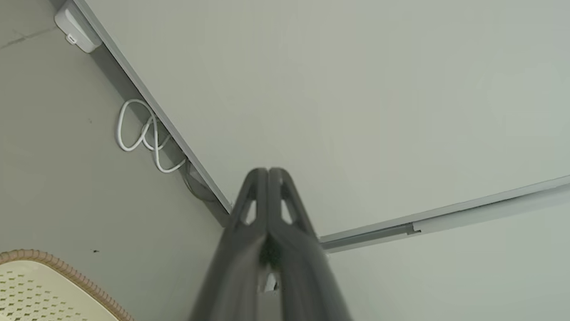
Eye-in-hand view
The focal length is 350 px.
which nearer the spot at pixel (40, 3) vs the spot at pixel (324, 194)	spot at pixel (40, 3)
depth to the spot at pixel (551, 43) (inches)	23.9
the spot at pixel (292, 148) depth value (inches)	31.3
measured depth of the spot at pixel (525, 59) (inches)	24.7
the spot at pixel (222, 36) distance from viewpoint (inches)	26.0
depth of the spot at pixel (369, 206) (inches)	34.4
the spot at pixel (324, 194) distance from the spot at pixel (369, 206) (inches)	4.7
